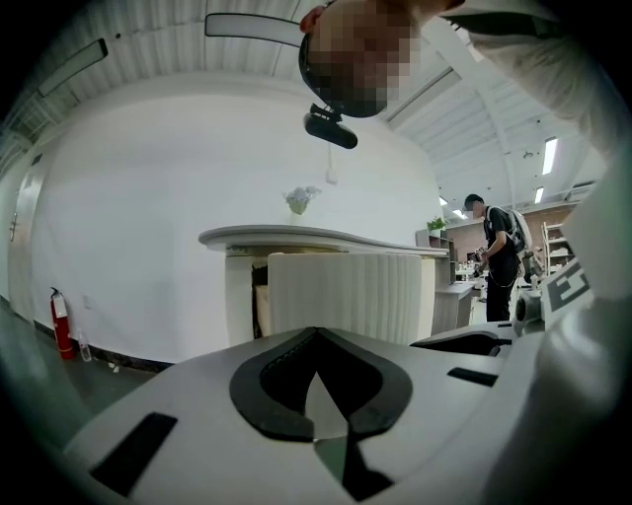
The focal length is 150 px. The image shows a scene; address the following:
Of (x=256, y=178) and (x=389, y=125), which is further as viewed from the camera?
(x=389, y=125)

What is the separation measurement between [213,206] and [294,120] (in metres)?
0.96

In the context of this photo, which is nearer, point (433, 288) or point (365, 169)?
point (433, 288)

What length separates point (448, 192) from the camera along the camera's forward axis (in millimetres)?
3279

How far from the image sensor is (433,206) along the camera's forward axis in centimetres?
170.6

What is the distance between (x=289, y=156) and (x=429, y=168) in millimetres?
2307

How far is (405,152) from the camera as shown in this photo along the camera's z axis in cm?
159.8

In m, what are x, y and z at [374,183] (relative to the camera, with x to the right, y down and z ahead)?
(0.531, -0.636, 1.243)

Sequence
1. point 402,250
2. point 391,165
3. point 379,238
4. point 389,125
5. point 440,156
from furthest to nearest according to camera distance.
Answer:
point 440,156 > point 389,125 > point 391,165 > point 379,238 > point 402,250

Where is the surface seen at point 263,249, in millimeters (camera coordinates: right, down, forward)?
(-121, -9, 325)

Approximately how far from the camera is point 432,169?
6.292ft

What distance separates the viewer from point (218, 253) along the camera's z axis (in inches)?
29.06

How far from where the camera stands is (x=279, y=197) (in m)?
0.89

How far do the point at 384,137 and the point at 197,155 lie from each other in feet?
6.30

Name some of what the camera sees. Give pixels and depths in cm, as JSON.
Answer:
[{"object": "small plant", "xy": [300, 200], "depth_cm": 68.3}]

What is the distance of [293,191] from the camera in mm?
694

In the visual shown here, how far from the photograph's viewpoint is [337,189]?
1.06 meters

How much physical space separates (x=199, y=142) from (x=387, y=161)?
1.72 meters
